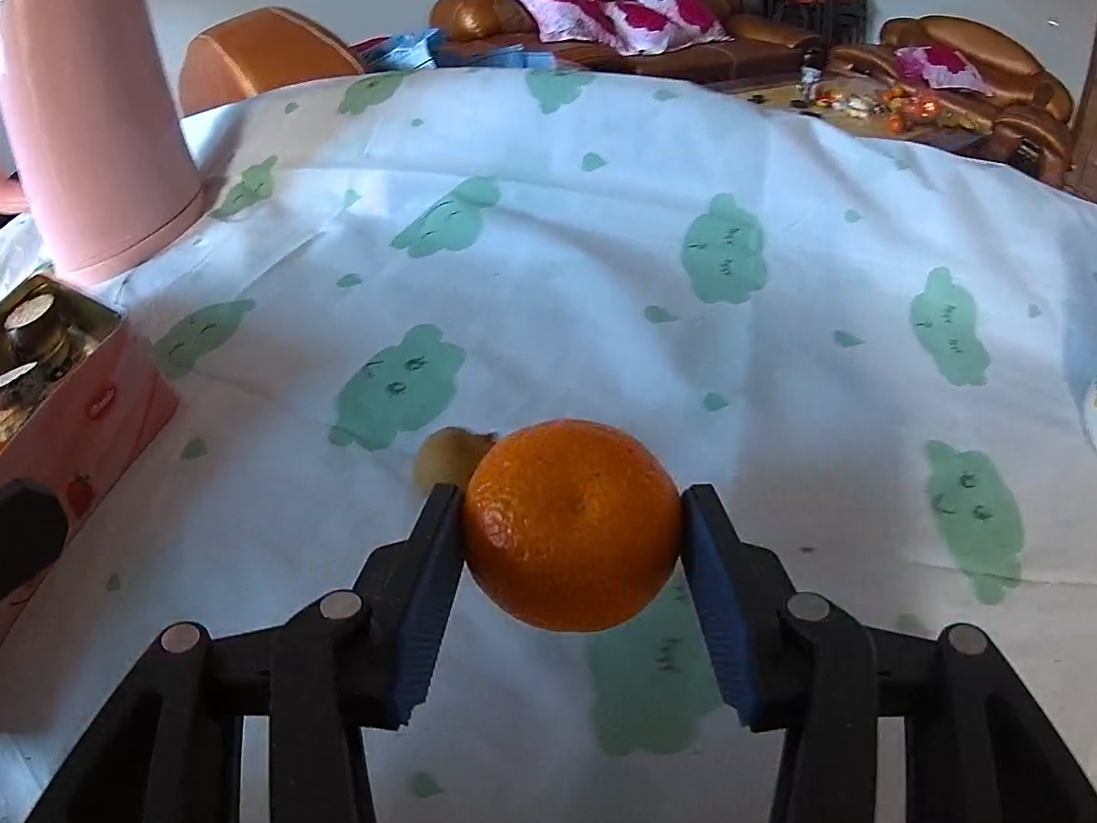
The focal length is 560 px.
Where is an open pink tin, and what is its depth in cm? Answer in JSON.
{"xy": [107, 400], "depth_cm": 15.8}
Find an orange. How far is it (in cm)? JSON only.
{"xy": [572, 501], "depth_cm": 10.3}
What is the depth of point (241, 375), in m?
0.208
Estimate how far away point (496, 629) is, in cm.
13.6
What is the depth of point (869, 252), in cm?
24.8
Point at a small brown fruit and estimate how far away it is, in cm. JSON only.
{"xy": [446, 455], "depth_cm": 15.4}
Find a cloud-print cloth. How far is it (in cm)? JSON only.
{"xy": [654, 180], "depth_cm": 28.5}
